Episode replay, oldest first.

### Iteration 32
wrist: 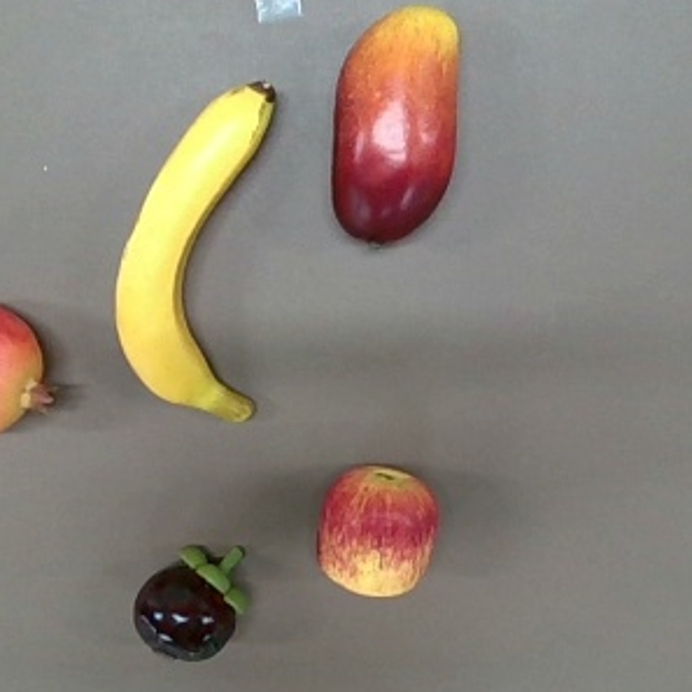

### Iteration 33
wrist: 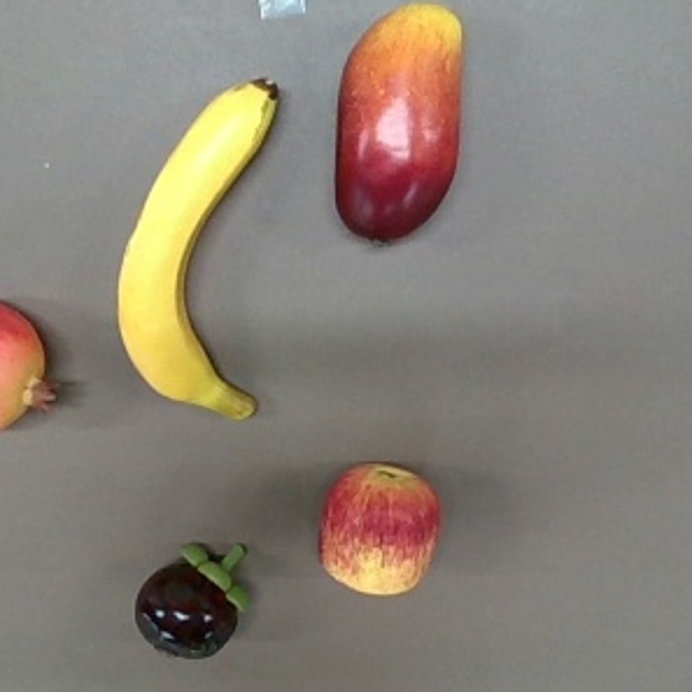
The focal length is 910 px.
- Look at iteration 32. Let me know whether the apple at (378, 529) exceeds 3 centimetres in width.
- yes
